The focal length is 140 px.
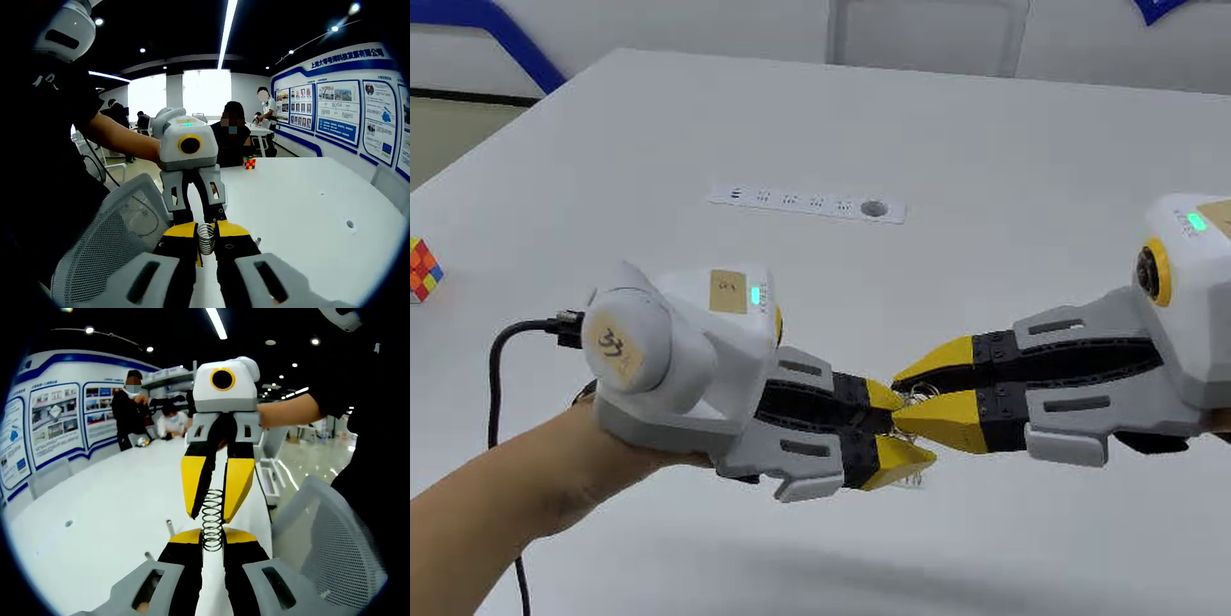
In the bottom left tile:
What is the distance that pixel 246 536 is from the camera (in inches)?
3.34

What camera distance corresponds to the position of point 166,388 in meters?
3.176

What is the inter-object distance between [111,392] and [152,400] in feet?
2.820

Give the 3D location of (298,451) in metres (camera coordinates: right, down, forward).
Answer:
(2.729, -0.423, 3.441)

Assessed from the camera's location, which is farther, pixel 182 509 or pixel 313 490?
pixel 182 509

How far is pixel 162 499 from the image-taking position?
42.9cm

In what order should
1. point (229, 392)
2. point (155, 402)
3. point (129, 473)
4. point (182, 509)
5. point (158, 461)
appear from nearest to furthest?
point (229, 392), point (182, 509), point (129, 473), point (158, 461), point (155, 402)

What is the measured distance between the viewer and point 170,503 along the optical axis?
40.6 cm

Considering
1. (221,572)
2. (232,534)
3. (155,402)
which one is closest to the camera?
(232,534)

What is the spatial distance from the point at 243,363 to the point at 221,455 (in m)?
0.725

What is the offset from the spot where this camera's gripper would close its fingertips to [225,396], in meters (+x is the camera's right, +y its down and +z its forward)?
(0.015, -0.136, 0.024)

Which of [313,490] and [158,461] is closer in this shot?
[313,490]

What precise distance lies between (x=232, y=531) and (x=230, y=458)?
2.22 inches

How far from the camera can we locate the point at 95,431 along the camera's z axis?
158.5 cm

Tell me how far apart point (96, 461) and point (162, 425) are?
1.358 metres

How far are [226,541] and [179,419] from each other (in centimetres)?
181.3

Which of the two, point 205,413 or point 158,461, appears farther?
point 158,461

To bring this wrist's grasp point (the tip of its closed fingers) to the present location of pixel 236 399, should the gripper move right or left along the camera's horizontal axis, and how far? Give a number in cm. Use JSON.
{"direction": "right", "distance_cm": 2.9}

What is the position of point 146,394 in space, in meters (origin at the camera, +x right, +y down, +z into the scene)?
(-1.414, -1.620, 2.566)

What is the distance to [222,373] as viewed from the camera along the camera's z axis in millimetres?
122

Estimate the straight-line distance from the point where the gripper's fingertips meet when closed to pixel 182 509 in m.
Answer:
0.288

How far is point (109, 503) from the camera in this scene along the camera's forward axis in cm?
38.7

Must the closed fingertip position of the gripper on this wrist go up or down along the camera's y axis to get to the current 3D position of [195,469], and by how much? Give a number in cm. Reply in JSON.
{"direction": "up", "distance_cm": 5.6}

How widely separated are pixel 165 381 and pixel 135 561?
2785 mm

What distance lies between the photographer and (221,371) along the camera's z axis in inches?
4.74

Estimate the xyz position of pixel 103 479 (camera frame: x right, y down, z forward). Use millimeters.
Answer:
(-557, 75, 562)

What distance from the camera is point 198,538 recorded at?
0.085 m
